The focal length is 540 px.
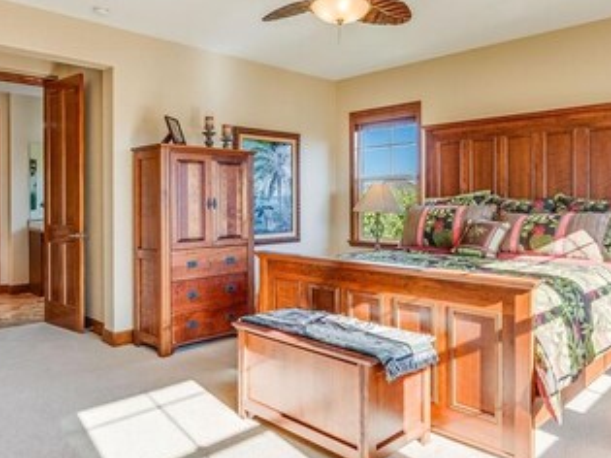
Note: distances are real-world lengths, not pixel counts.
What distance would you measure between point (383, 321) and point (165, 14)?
116 inches

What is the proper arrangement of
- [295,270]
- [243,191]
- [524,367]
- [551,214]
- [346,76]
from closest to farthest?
[524,367]
[295,270]
[551,214]
[243,191]
[346,76]

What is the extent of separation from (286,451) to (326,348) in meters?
0.55

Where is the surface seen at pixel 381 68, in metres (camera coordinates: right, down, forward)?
(0.86, -1.83, 5.98)

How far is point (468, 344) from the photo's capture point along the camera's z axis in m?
2.65

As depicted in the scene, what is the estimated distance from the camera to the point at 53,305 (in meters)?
5.34

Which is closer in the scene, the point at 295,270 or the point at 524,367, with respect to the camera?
the point at 524,367

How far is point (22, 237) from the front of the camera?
7104 mm

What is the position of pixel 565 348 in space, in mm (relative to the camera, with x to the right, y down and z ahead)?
(1293, 585, 2702)

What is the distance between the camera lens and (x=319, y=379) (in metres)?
2.64

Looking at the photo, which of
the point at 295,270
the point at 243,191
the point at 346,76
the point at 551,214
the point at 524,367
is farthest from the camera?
the point at 346,76

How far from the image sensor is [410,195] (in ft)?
19.2

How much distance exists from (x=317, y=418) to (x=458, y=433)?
0.71 m

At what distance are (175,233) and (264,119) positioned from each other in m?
1.90

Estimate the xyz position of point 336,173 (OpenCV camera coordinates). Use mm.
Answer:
(384, -699, 6593)

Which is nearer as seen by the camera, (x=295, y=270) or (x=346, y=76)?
(x=295, y=270)

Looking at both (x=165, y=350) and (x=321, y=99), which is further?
(x=321, y=99)

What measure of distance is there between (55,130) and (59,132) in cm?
9

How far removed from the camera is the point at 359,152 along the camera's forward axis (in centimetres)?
645

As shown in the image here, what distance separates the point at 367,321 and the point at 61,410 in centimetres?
186

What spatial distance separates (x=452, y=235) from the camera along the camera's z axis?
14.5 feet

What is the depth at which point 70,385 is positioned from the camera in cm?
364

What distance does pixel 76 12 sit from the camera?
4.13 m
